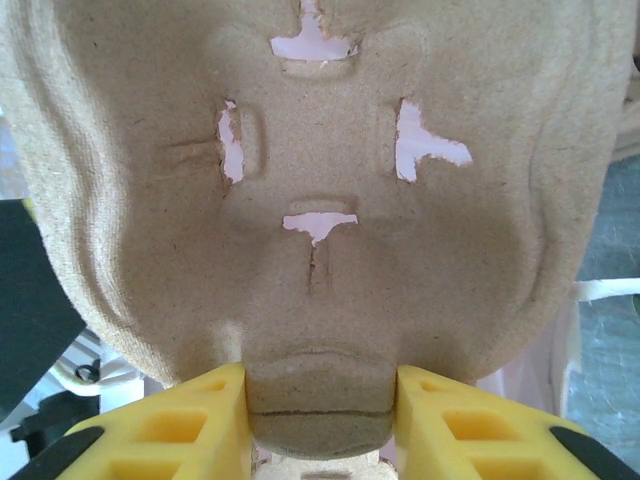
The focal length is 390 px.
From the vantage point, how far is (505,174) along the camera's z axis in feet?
0.278

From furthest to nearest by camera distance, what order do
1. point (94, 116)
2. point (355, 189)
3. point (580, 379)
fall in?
point (580, 379) → point (355, 189) → point (94, 116)

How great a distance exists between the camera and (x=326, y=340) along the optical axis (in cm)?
9.1

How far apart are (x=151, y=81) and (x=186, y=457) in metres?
0.075

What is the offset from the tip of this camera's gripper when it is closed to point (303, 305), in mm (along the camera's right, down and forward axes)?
(-6, -18, 4)

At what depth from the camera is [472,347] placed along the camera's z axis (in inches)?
3.49

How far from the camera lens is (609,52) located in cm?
6.8

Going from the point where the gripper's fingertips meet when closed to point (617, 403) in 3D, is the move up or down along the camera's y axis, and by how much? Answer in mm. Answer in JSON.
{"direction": "down", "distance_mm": 100}

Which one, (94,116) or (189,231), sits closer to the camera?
(94,116)

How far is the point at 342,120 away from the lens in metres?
0.114

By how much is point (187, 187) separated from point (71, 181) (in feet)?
0.095

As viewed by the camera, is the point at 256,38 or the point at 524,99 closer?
the point at 524,99

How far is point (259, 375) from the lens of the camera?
0.085m

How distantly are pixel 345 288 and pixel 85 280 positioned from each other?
59 millimetres

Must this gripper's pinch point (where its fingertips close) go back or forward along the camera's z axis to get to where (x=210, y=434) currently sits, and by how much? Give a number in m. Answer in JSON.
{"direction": "back", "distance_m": 0.031}

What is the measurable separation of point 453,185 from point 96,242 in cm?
8.5

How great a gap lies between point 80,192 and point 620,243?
388mm

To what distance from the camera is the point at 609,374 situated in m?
0.318

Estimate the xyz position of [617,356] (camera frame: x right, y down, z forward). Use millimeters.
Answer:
(241, 98, 318)

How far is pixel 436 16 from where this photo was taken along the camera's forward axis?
0.303 feet

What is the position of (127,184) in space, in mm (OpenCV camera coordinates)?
(-41, -11, 81)

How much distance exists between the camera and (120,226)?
3.23 inches

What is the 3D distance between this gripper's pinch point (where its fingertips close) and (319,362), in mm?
10

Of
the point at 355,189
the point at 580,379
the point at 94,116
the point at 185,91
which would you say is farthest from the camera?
the point at 580,379

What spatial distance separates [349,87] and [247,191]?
0.042m

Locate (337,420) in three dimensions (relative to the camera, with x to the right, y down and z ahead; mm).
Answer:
(3, 42, 88)

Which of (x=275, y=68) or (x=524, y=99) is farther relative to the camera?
(x=275, y=68)
